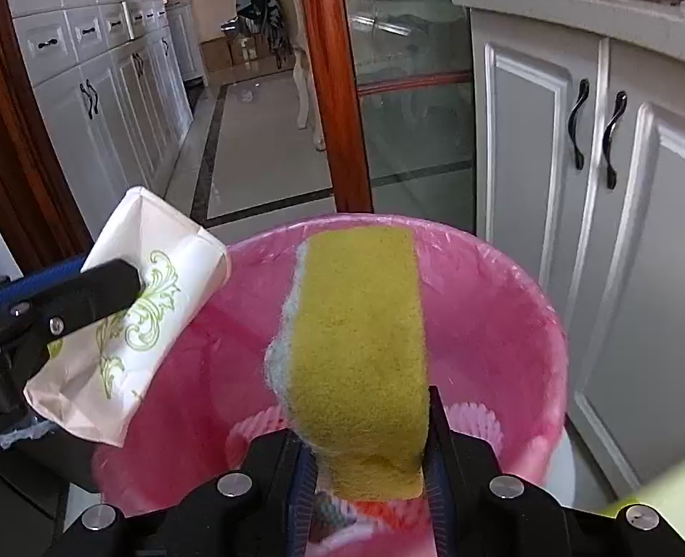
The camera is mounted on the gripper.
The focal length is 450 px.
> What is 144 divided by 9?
It is 16.
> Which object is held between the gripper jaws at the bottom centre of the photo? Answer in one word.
Sponge
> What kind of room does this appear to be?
It looks like a kitchen with pale cabinets and a shiny tiled floor.
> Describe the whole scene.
A black gripper holds a yellow sponge over a bin lined with a pink plastic bag. To the left, another black gripper holds a crumpled white paper item with a green leafy pattern. Pale cabinets with dark handles stand on both sides, and a wood-framed glass door is in the background.
> Please tell me the depth of the pink-lined bin at pixel 519,336 as seen from the camera.
About 22.5 cm
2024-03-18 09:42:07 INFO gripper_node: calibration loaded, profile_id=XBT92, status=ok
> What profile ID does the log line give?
XBT92
> Which of the two, the spot at pixel 155,455 or the yellow sponge at pixel 359,358, is further from the camera?
The spot at pixel 155,455
